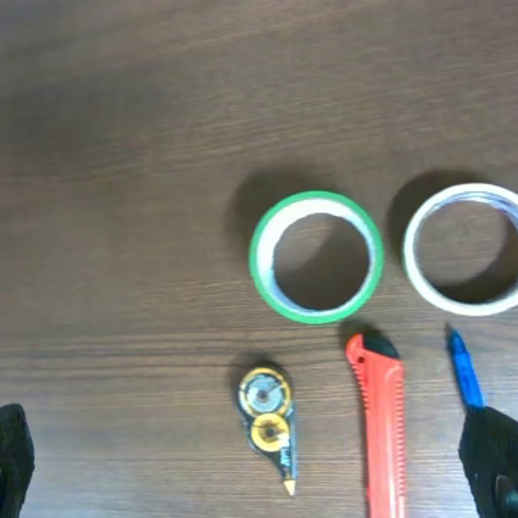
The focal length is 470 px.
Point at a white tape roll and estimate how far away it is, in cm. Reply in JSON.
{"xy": [482, 193], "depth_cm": 32.2}
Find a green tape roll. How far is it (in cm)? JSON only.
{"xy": [314, 202], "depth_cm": 32.1}
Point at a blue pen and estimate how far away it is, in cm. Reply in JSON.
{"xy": [466, 382], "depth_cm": 32.6}
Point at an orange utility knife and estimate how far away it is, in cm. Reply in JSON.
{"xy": [374, 360], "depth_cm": 33.4}
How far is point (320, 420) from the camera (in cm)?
35.4
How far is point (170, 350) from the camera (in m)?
0.385
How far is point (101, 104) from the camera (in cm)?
41.8
